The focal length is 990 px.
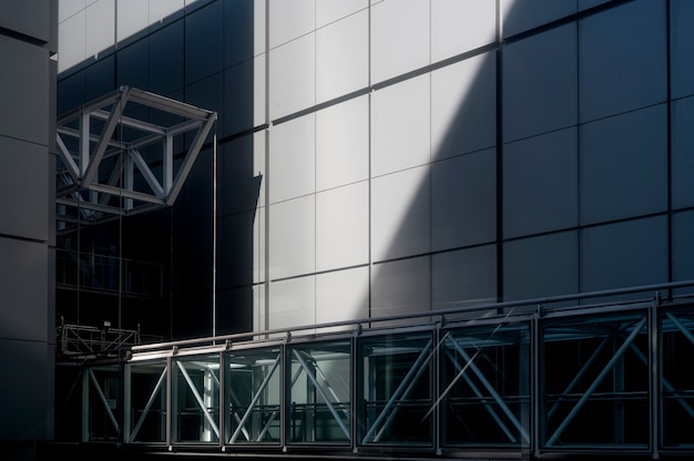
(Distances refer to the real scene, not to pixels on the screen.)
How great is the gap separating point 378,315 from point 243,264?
541 cm

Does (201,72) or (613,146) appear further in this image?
(201,72)

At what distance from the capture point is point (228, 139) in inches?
1065

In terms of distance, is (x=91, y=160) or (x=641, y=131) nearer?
(x=641, y=131)

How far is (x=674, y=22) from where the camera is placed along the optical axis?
17.4 m

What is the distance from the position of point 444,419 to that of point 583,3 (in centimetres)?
876

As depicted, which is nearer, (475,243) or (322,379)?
(322,379)

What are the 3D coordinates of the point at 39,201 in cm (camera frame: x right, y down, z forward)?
(-505, -48, 1619)

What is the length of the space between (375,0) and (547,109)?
589 centimetres

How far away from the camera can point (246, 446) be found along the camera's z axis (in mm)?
18109

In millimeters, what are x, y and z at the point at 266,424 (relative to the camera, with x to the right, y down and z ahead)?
(-1456, 3524, 17875)

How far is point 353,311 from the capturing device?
22.8 metres

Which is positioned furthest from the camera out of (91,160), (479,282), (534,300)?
(91,160)

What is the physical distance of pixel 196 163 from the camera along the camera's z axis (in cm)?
2800

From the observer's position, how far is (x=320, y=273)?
23.8 meters

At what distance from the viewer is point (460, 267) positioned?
20516 mm

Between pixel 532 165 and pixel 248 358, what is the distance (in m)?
6.67

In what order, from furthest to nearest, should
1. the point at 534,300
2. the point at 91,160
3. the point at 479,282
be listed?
the point at 91,160 > the point at 479,282 > the point at 534,300

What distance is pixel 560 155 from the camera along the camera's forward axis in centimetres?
1897

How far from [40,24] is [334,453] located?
8660mm

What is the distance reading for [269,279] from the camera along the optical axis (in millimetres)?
25234

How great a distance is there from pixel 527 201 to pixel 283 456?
6.84m

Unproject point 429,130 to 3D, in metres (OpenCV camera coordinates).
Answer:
(1.81, -2.20, 21.61)
